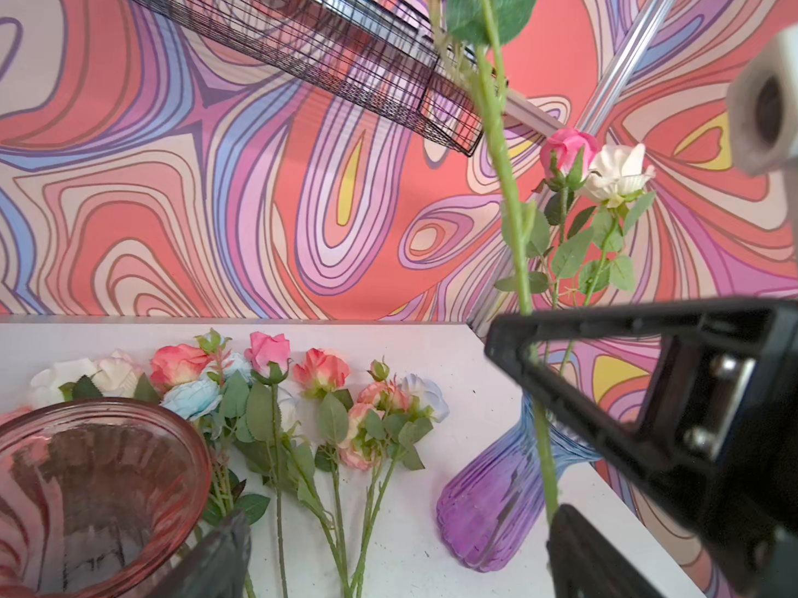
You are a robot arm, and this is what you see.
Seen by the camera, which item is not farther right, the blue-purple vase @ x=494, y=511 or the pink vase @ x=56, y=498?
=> The pink vase
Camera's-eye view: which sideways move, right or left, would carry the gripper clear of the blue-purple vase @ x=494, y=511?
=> Left
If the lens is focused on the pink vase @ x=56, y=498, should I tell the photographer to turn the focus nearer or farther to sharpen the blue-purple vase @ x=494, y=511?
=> Farther
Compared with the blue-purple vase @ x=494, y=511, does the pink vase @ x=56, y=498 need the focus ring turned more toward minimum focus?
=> Yes
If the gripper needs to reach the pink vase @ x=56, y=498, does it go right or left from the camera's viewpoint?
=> Left
